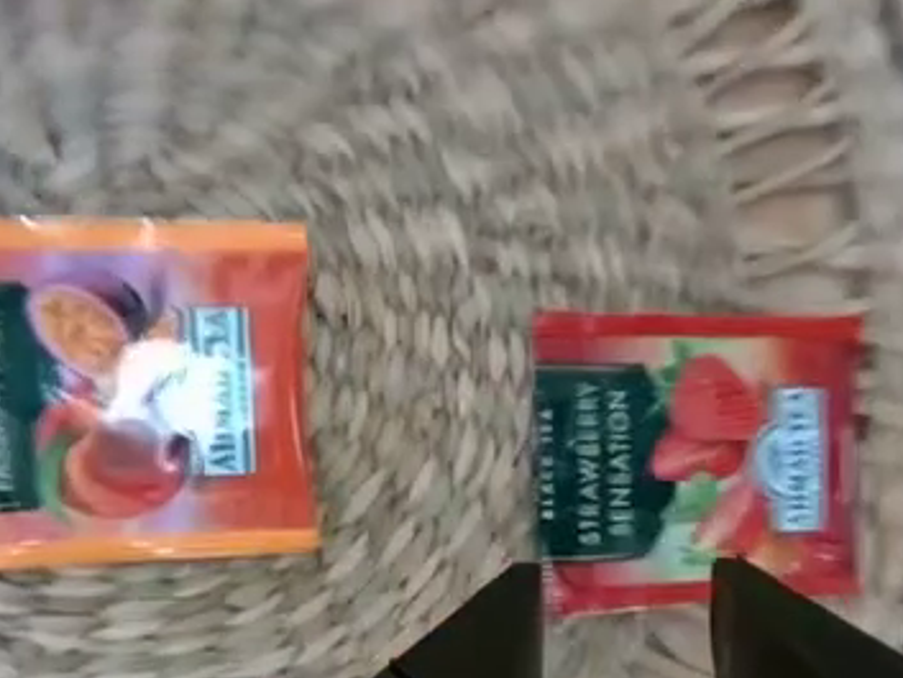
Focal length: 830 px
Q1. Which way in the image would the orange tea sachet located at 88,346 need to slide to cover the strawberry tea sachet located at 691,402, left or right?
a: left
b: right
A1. b: right

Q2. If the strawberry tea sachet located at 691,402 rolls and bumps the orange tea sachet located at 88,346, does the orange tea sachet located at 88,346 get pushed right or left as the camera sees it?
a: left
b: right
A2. a: left

